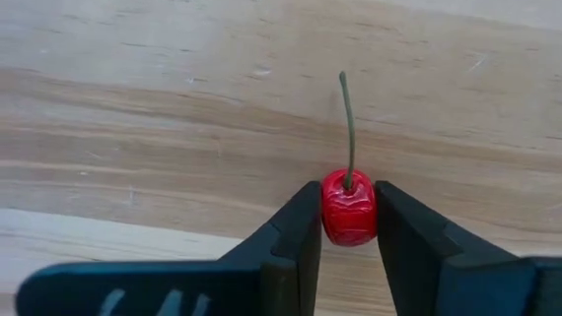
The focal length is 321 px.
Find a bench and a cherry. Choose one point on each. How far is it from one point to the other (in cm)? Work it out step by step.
Bench: pixel (149, 80), depth ≈ 10.1 cm
Cherry: pixel (347, 209), depth ≈ 9.8 cm
Difference in the image plane ≈ 7.5 cm
Depth difference = 10.1 − 9.8 = 0.3 cm
Distance = √(difference in the image plane² + depth difference²) = √(7.5² + 0.3²) = 7.5 cm
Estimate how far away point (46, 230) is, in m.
0.123
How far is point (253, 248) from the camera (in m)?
0.062
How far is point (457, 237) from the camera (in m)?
0.067
